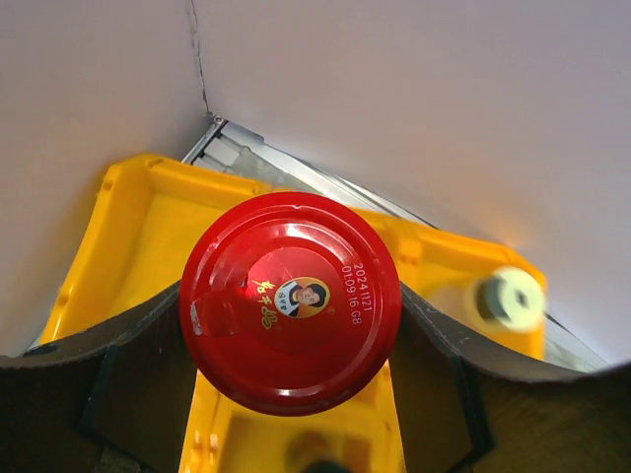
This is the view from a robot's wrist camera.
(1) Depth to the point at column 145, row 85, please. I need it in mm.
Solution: 293
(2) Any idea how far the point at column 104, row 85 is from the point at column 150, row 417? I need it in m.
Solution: 0.240
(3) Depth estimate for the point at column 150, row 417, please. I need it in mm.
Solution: 89
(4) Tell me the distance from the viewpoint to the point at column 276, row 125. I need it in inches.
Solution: 14.8
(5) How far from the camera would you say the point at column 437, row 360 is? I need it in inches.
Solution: 3.1
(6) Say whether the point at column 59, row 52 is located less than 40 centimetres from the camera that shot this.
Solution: Yes.
